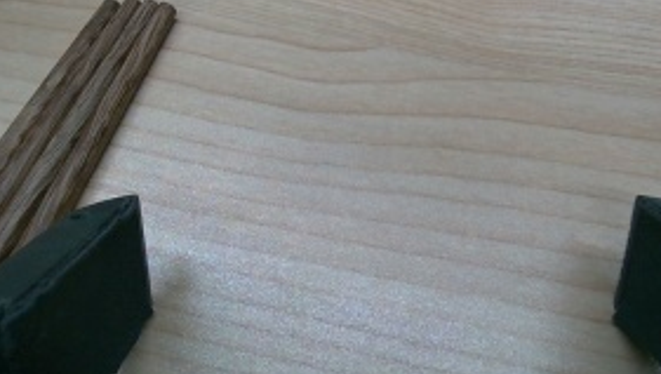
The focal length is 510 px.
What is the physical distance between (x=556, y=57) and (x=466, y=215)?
51 millimetres

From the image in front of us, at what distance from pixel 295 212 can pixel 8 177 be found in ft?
0.198

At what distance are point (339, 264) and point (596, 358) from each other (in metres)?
0.051

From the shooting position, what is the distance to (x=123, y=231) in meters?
0.077

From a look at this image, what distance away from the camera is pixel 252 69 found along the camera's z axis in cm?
12.5

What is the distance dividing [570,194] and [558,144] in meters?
0.012

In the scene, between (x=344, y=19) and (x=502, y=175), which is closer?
(x=502, y=175)

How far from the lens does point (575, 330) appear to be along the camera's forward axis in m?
0.096

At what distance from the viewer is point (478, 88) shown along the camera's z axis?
12.1cm

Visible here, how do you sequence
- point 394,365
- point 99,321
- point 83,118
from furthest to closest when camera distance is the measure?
1. point 83,118
2. point 394,365
3. point 99,321

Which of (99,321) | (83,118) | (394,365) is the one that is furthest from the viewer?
(83,118)

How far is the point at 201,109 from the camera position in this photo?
120 millimetres

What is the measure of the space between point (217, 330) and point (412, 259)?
40mm

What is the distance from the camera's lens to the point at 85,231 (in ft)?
0.236

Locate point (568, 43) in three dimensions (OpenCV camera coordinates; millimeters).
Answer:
(60, -36, 128)

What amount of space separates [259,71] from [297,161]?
0.027 metres

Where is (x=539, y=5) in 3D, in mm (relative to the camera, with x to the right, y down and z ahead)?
(55, -48, 133)

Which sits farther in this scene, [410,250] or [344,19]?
[344,19]

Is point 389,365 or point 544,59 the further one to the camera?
point 544,59

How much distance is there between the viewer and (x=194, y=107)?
12.0cm

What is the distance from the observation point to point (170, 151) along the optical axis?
0.375 ft

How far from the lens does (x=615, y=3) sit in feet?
0.439

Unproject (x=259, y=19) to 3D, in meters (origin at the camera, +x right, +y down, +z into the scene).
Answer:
(-0.018, -0.043, 0.132)
